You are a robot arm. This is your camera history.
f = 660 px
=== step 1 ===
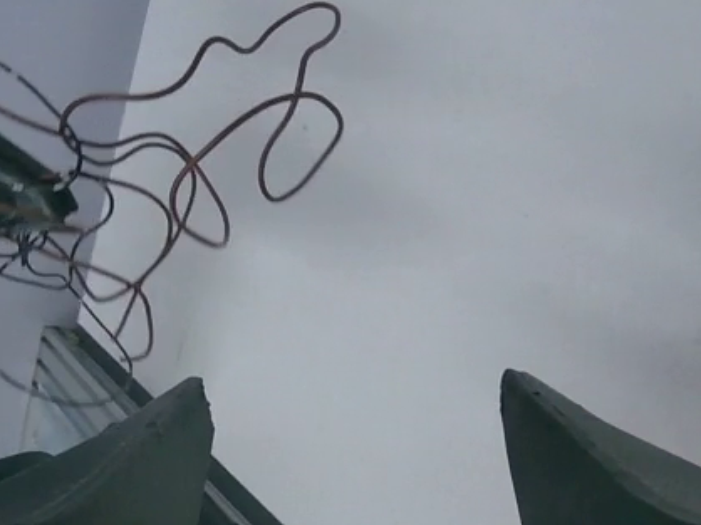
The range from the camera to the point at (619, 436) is 10.0 cm.
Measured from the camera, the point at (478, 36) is 38.5 cm away.
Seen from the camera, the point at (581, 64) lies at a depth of 33.8 cm.
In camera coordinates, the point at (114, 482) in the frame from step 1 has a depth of 8.7 cm.
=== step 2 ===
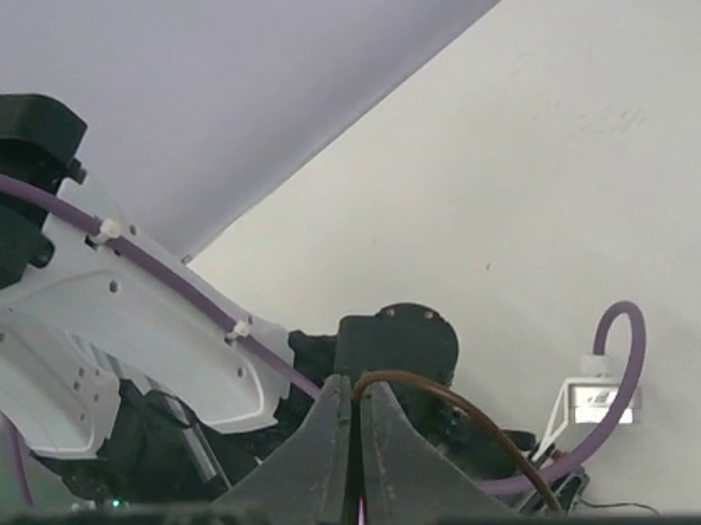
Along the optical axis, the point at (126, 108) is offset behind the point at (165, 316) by 40.7 cm.
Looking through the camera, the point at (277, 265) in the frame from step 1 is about 49.0 cm away.
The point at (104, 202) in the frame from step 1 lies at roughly 70.4 cm from the camera.
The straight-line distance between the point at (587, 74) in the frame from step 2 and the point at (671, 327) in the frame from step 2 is 31.3 cm.
